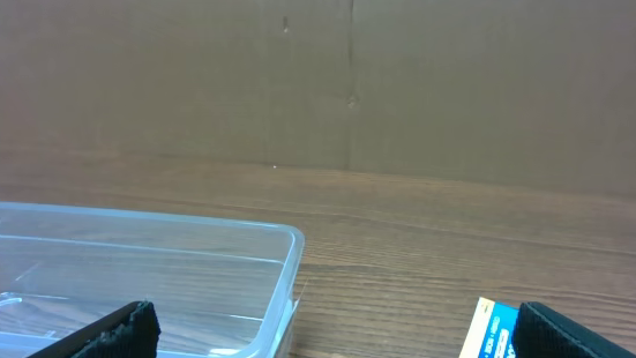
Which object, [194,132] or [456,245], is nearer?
[456,245]

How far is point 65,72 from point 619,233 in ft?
2.957

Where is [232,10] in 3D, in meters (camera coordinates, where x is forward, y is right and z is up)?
(0.572, -0.128, 0.253)

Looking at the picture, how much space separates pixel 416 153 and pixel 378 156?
6.1cm

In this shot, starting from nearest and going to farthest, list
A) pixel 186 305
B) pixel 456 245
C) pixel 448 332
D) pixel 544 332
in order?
pixel 544 332 → pixel 448 332 → pixel 186 305 → pixel 456 245

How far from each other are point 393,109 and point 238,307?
0.379 m

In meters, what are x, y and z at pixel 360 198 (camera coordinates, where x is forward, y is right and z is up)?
(0.547, 0.063, -0.028)

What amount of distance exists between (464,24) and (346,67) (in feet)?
0.568

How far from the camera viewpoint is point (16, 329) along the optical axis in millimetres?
330

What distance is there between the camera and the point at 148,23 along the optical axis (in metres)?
0.610

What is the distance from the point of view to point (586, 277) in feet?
1.243

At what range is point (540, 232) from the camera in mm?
457

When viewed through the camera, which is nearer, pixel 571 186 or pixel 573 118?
pixel 573 118

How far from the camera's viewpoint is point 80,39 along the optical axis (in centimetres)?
65.1

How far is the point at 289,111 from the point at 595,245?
461mm

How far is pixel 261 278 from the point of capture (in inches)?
12.32

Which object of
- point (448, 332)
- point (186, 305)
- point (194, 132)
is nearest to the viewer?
point (448, 332)

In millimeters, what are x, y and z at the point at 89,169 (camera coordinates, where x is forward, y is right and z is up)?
(657, -395, 17)

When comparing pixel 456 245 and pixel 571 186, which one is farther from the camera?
pixel 571 186

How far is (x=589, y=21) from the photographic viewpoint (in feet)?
1.547

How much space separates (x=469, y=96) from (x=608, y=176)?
244 mm

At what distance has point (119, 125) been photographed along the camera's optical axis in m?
0.707

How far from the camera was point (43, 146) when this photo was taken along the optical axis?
0.765 metres
